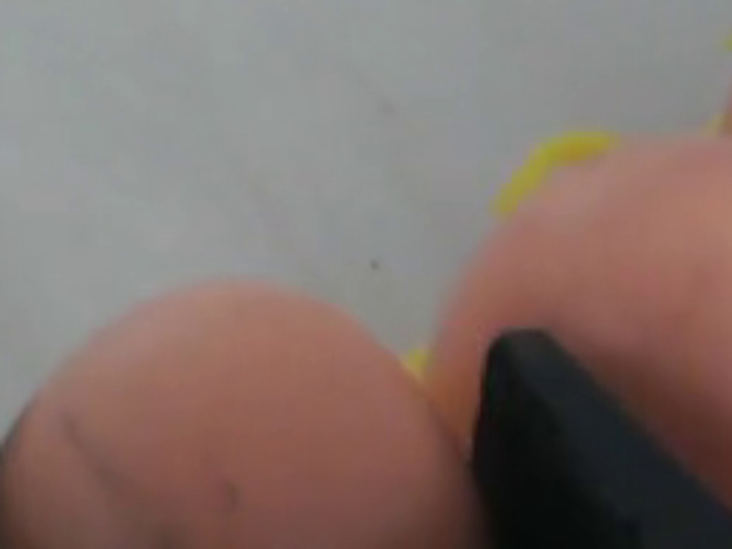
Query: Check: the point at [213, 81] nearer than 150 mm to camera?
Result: no
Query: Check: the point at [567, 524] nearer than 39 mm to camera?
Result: no
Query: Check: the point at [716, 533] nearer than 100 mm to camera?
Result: yes
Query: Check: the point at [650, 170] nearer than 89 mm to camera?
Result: no
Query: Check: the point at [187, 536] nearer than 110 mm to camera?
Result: yes
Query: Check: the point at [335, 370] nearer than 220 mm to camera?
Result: yes
